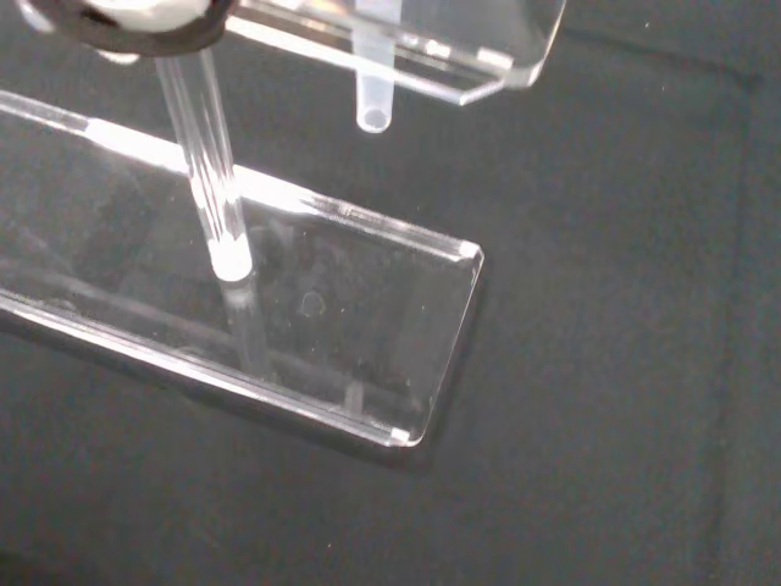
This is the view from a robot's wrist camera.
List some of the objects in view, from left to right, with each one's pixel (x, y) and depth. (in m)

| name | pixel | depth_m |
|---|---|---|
| translucent plastic tube | [190, 87] | 0.217 |
| translucent plastic tube | [374, 93] | 0.203 |

